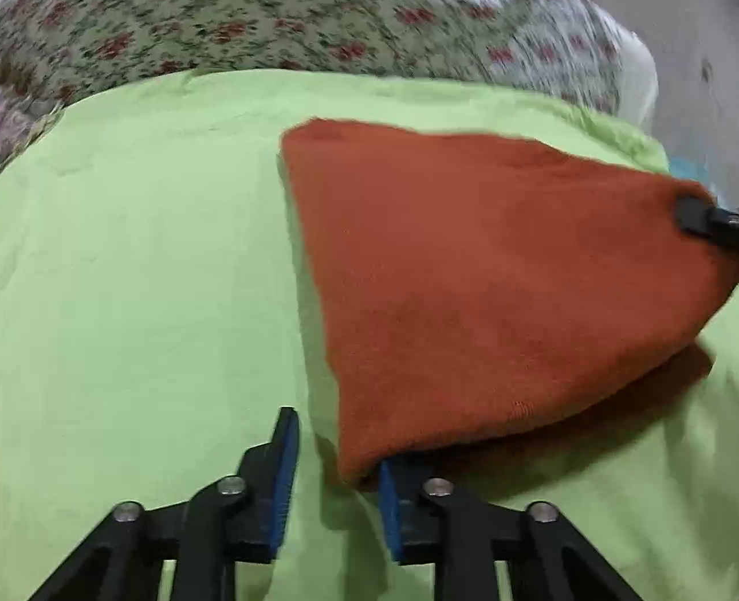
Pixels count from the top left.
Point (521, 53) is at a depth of 476 mm.
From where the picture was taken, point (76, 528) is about 77 mm away.
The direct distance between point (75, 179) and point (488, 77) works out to 610 mm.
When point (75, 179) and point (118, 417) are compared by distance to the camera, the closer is point (118, 417).
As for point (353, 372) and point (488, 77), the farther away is point (488, 77).
